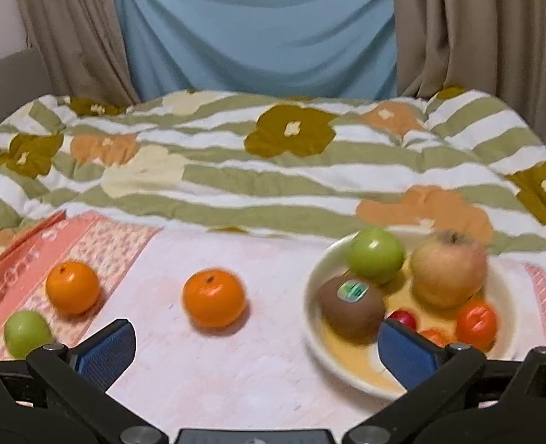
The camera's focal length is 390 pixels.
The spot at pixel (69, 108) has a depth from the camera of 131.0 centimetres.
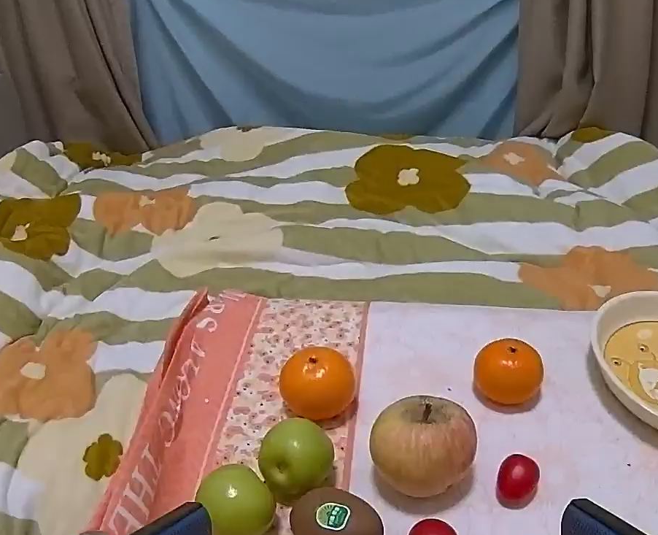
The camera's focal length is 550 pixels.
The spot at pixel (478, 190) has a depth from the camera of 105.5 centimetres.
